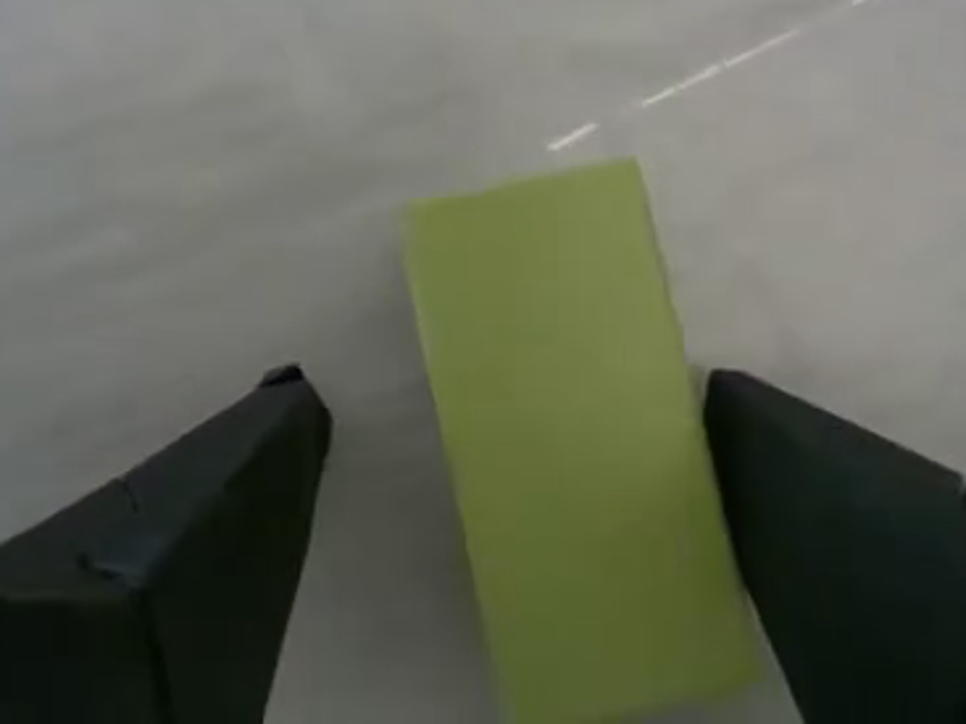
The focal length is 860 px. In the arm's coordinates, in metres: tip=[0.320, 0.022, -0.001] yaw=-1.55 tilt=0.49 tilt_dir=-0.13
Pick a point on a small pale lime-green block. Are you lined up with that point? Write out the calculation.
Small pale lime-green block: at (551, 338)
Where the gripper would land: (518, 406)
Error right in the picture ≈ 0.000 m
Error up in the picture ≈ 0.008 m
Picture right, in the arm's axes = (cos(yaw), sin(yaw)) = (cos(-1.55), sin(-1.55)) = (0.021, -1.000)
Picture up, in the arm's axes = (-sin(yaw), cos(yaw)) = (1.000, 0.021)
Move = error right × picture right + error up × picture up = 0.000 × (0.021, -1.000) + 0.008 × (1.000, 0.021) = (0.008, 0.000) m
Goal = tip + move = (0.320, 0.022) + (0.008, 0.000) = (0.328, 0.022) m
Length of the move = √(0.008² + 0.000²) = 0.008 m
Lined up (within 0.02 m)? 0.008 < 0.02, so yes
